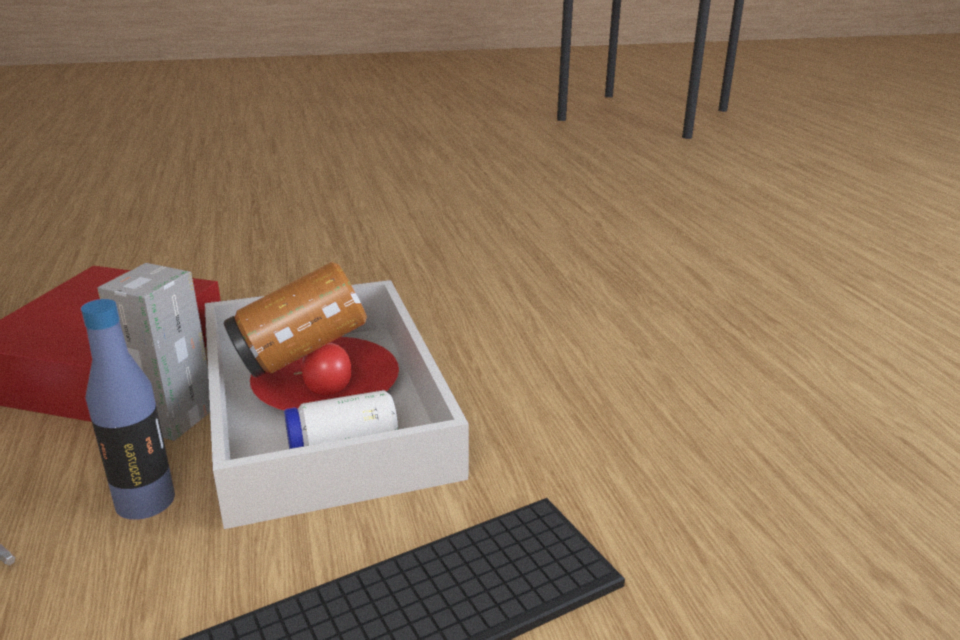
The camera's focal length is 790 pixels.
Could you figure out which of the bottle at 125,419 and the box at 164,341 is farther away? -> box
What's the depth to the surface at 709,150 in centimeters? Just the number. -> 207.2
How far does the jar at 340,419 lie from the point of view of this shot in centimeters? Just the number. -> 87.3
